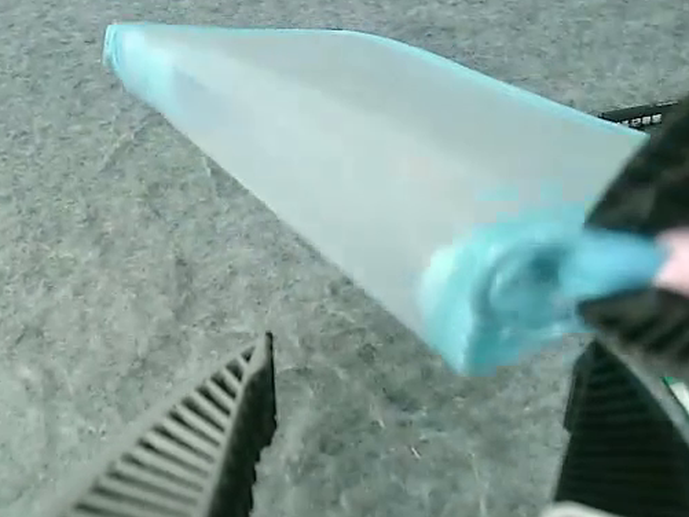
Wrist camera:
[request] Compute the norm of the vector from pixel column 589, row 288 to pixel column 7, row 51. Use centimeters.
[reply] approx. 32.8 cm
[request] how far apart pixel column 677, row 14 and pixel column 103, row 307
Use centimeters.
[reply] approx. 31.2 cm
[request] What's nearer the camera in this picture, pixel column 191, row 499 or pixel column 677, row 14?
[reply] pixel column 191, row 499
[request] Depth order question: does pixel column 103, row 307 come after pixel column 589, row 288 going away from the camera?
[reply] yep
